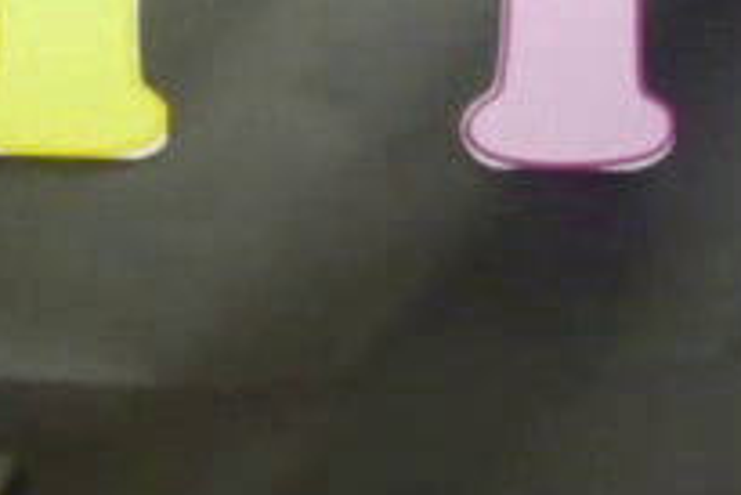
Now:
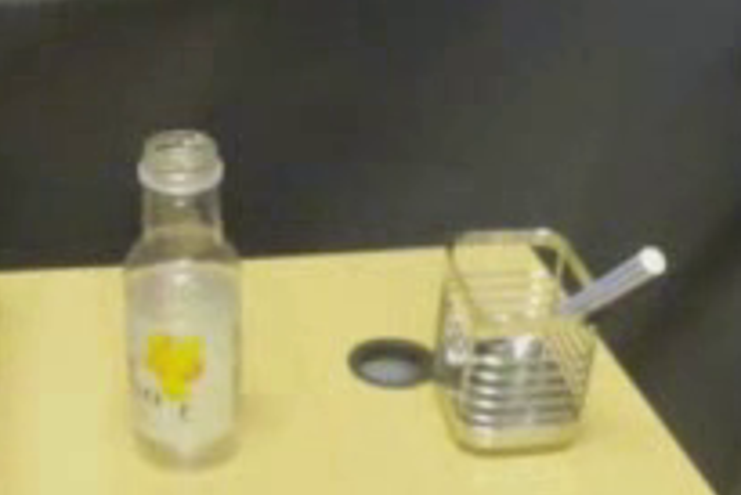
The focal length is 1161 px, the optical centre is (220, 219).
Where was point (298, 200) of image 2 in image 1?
out of view
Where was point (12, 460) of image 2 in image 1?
out of view
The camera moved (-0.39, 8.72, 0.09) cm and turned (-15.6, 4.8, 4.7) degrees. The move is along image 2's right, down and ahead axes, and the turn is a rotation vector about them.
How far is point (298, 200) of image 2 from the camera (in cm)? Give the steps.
Match in image 1: out of view, so can't triangulate
Depth ≈ 91.7 cm
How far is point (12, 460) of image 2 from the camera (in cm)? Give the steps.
Match in image 1: out of view, so can't triangulate
Depth ≈ 61.2 cm
